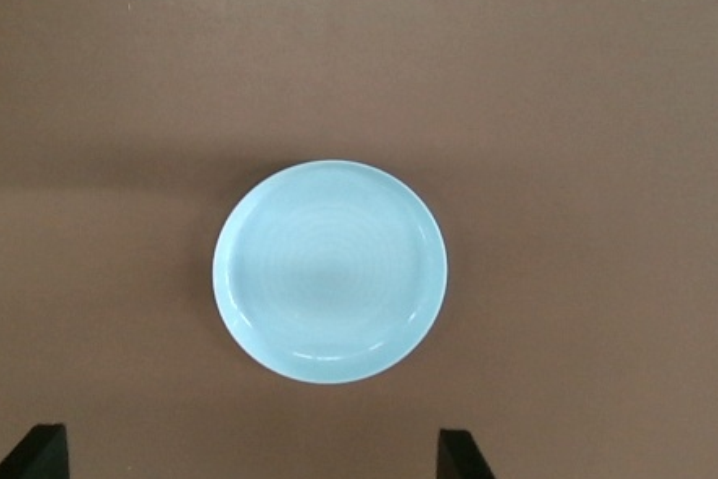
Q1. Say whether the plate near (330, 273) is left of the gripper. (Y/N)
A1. N.

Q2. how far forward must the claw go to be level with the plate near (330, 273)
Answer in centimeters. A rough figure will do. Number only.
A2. 35

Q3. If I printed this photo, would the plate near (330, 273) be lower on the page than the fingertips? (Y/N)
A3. N.

